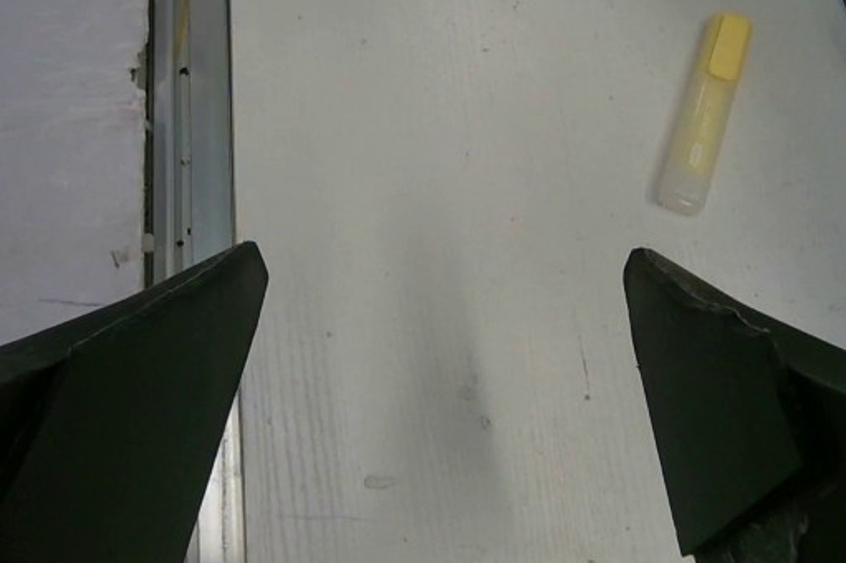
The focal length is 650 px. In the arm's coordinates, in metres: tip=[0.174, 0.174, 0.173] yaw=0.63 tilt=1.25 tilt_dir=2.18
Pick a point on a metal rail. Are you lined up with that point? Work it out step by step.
Metal rail: at (189, 33)
Going straight down, the gripper lands at: (428, 350)
Error right in the picture ≈ -0.136 m
Error up in the picture ≈ 0.168 m
Picture right, in the arm's axes = (cos(yaw), sin(yaw)) = (cos(0.63), sin(0.63)) = (0.808, 0.589)
Picture up, in the arm's axes = (-sin(yaw), cos(yaw)) = (-0.589, 0.808)
Move = error right * picture right + error up * picture up = -0.136 * (0.808, 0.589) + 0.168 * (-0.589, 0.808) = (-0.209, 0.056) m
Target = tip + move = (0.174, 0.174) + (-0.209, 0.056) = (-0.035, 0.230) m
Length of the move = sqrt((-0.209)^2 + 0.056^2) = 0.216 m
Lined up (within 0.02 m)? 0.216 >= 0.02, so no
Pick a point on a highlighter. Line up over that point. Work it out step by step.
Highlighter: at (702, 136)
Going straight down, the gripper lands at: (428, 350)
Error right in the picture ≈ 0.135 m
Error up in the picture ≈ 0.105 m
Picture right, in the arm's axes = (cos(yaw), sin(yaw)) = (cos(0.63), sin(0.63)) = (0.808, 0.589)
Picture up, in the arm's axes = (-sin(yaw), cos(yaw)) = (-0.589, 0.808)
Move = error right * picture right + error up * picture up = 0.135 * (0.808, 0.589) + 0.105 * (-0.589, 0.808) = (0.047, 0.164) m
Target = tip + move = (0.174, 0.174) + (0.047, 0.164) = (0.221, 0.338) m
Length of the move = sqrt(0.047^2 + 0.164^2) = 0.171 m
Lined up before the move (within 0.02 m)? 0.171 >= 0.02, so no
